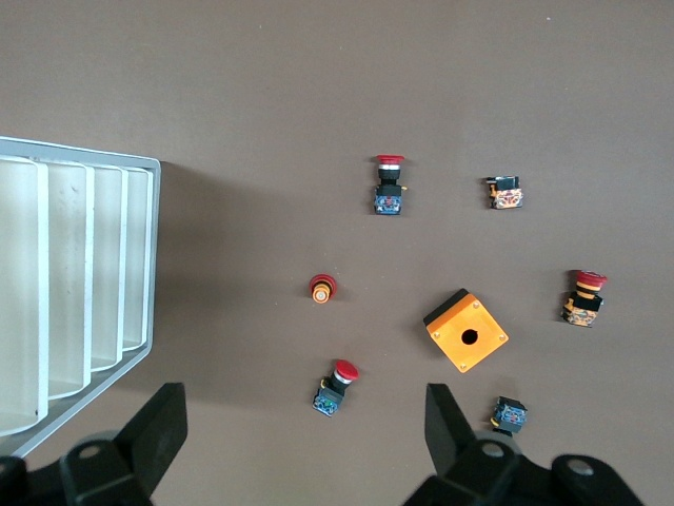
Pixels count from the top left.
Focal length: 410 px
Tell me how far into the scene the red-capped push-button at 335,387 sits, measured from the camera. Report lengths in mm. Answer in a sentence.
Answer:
The depth of the red-capped push-button at 335,387 is 594 mm.
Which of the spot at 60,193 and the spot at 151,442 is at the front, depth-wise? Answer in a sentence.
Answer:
Between the spot at 151,442 and the spot at 60,193, the nearer to the camera turns out to be the spot at 151,442.
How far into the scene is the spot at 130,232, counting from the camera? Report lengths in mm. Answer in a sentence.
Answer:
In this image, the depth of the spot at 130,232 is roughly 521 mm.
